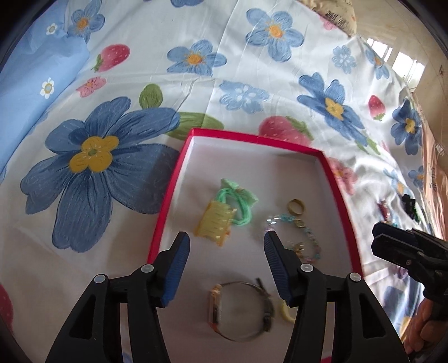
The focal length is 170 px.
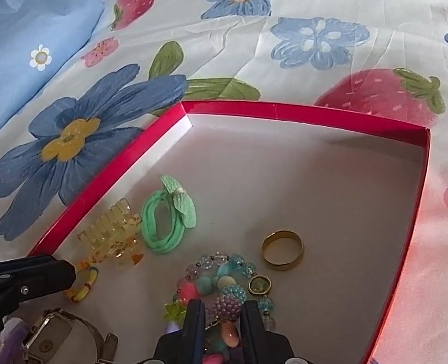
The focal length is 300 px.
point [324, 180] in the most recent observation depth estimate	7.2in.
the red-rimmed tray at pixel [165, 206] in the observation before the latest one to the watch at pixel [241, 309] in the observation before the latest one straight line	4.7in.
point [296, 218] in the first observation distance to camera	7.7in.
